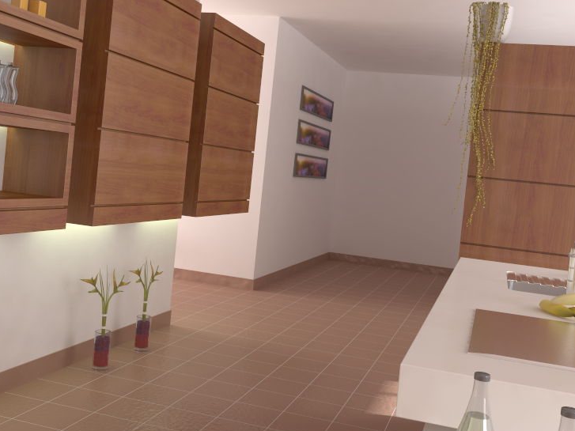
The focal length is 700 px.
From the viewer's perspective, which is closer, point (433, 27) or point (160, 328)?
point (160, 328)

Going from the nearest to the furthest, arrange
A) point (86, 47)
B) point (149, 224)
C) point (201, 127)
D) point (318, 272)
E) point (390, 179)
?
point (86, 47) < point (201, 127) < point (149, 224) < point (318, 272) < point (390, 179)

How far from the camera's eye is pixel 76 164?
308 cm

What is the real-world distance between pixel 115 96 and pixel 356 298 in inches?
155

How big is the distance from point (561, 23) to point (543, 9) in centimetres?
47

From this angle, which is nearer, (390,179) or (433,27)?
(433,27)

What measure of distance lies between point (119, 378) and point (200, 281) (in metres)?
3.01

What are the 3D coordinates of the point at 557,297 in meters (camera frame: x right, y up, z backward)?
(0.76, -0.23, -1.98)

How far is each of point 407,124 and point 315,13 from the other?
3.25 m

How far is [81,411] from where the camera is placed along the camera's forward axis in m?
3.07

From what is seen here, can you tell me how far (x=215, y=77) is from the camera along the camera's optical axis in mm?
4147

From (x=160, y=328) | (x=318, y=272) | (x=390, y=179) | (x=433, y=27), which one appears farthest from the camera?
(x=390, y=179)

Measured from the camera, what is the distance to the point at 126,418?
304 centimetres

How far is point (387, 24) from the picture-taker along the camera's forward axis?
6149 millimetres

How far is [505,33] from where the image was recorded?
13.4 ft

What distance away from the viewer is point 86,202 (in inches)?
121

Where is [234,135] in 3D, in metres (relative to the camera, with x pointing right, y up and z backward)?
(-0.35, 0.52, -4.56)

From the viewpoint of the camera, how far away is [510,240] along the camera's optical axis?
13.6ft

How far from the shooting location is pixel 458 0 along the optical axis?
512 cm

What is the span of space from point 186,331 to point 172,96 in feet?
5.63

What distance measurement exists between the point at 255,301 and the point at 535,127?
2806 millimetres

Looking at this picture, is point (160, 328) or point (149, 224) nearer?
point (149, 224)

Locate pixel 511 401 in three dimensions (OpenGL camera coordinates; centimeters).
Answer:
(40, -33, -126)
